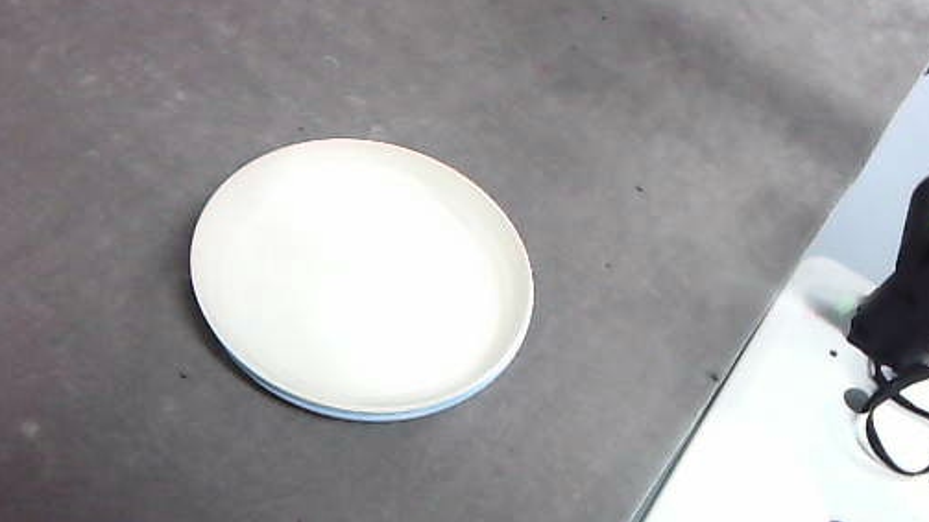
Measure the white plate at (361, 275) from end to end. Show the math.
Real span ≈ 20.4 cm
Opposite edges: (193, 279), (530, 279)
Span in the image = 530 − 193 = 337 px
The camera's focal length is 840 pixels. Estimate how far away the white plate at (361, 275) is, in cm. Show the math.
Distance from the camera = focal length × real span / span in the image = 840 × 20.4 / 337 = 50.8 cm
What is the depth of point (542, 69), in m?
0.68
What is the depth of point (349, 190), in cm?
55.5
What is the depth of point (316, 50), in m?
0.63
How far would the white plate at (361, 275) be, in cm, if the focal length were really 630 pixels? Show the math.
Distance from the camera = focal length × real span / span in the image = 630 × 20.4 / 337 = 38.1 cm
